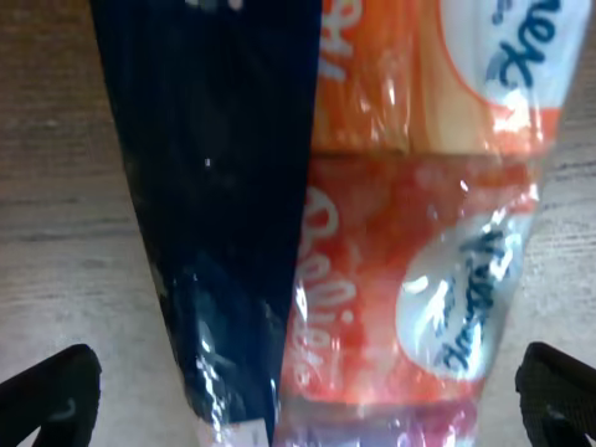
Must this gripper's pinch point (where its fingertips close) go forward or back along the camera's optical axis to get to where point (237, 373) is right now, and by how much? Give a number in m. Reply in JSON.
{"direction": "back", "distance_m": 0.020}

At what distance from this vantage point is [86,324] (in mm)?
139

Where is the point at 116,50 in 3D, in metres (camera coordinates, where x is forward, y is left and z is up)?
(0.058, 0.026, 0.024)

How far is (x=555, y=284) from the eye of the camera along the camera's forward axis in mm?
147

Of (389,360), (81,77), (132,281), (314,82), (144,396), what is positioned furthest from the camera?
(144,396)

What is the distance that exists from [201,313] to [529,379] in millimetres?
72

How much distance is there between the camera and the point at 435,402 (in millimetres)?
83

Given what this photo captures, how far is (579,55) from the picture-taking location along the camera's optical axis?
0.112 m

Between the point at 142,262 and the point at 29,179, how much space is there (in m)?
0.038

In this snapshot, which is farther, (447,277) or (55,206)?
(55,206)

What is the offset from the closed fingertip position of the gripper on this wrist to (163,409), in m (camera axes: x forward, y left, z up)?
(0.063, 0.057, -0.038)

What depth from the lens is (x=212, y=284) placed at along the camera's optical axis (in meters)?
0.070

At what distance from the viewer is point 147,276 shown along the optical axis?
13.3 cm

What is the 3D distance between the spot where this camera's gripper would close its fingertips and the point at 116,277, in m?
0.075

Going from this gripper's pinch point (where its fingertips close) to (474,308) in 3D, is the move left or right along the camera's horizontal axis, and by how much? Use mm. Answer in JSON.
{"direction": "right", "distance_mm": 27}

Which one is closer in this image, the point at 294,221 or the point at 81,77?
the point at 294,221

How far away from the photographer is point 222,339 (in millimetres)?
73

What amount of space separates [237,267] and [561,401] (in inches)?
2.65

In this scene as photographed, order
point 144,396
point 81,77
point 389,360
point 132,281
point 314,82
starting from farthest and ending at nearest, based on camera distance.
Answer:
point 144,396, point 132,281, point 81,77, point 389,360, point 314,82

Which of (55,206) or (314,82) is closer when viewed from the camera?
(314,82)

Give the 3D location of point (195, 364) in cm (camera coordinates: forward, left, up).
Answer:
(7.7, 1.9, -2.6)

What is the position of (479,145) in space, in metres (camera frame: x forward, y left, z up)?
(0.062, -0.029, 0.012)

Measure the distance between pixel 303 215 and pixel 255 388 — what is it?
0.116ft

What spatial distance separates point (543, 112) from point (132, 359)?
14.6cm

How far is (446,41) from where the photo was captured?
0.055 m

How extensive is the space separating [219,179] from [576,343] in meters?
0.173

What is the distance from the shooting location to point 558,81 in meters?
0.059
